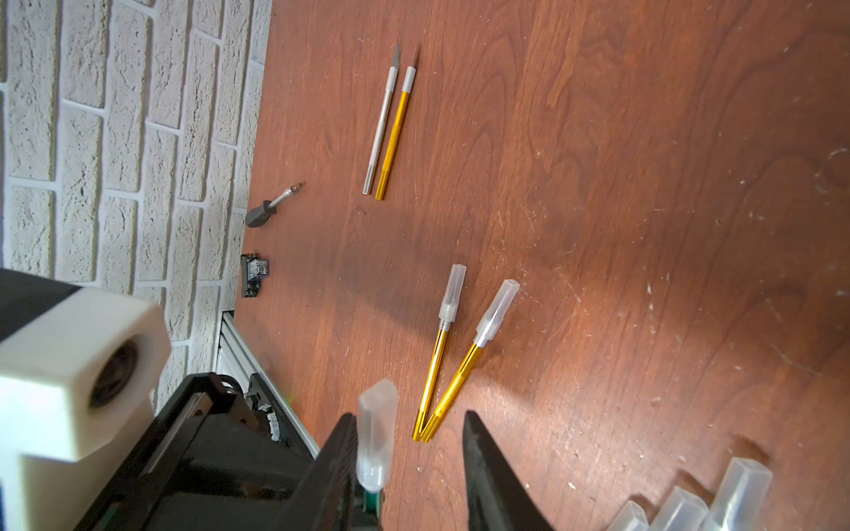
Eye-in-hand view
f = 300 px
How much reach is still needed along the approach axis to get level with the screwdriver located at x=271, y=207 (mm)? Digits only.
387
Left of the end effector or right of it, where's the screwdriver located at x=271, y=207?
left
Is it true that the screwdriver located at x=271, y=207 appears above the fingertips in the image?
yes
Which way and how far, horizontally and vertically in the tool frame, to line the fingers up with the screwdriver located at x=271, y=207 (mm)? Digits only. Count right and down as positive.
(-220, 51)
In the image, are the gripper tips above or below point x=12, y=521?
above
